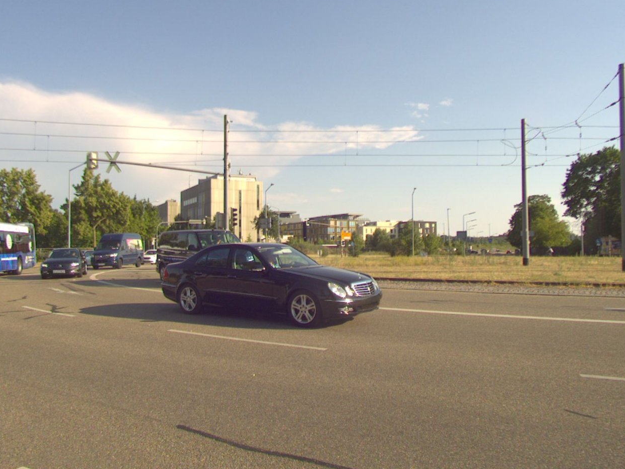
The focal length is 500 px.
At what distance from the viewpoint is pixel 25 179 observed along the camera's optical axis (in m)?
45.2

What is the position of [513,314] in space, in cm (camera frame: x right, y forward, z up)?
(394, 1030, -154)

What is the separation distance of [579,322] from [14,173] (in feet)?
161

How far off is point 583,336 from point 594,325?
3.92ft

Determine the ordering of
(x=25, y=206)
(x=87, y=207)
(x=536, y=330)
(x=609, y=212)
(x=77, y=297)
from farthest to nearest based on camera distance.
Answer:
1. (x=609, y=212)
2. (x=87, y=207)
3. (x=25, y=206)
4. (x=77, y=297)
5. (x=536, y=330)

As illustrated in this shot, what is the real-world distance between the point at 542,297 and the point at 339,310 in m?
7.05

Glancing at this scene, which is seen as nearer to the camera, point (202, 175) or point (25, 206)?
point (202, 175)

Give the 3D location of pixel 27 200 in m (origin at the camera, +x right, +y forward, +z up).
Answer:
(-26.63, 44.75, 3.07)

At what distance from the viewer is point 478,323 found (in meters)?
9.25

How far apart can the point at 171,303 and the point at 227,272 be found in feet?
6.61

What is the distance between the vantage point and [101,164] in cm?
2645

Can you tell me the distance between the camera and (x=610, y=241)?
3189 inches

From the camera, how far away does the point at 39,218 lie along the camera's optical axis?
4444 cm

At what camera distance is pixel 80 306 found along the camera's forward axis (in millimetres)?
12529

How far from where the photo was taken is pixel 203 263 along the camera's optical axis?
980 centimetres

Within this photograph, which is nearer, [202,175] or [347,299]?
[347,299]

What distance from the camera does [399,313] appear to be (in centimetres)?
1062

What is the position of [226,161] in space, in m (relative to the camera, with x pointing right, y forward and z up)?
(-4.18, 23.76, 3.41)

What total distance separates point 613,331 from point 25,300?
1447 cm

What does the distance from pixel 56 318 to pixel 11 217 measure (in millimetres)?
39422

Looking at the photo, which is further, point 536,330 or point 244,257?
point 244,257

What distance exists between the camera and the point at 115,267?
1350 inches

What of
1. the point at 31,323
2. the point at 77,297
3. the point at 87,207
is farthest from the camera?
the point at 87,207
